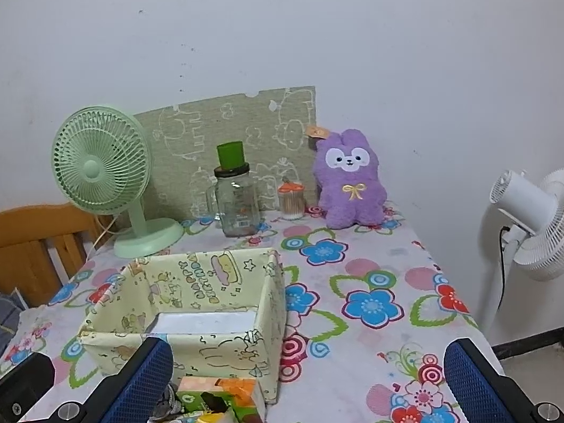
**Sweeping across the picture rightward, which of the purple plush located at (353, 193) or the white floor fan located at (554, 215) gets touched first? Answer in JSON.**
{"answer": "the purple plush"}

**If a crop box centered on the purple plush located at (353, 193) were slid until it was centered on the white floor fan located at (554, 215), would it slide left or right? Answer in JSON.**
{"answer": "right"}

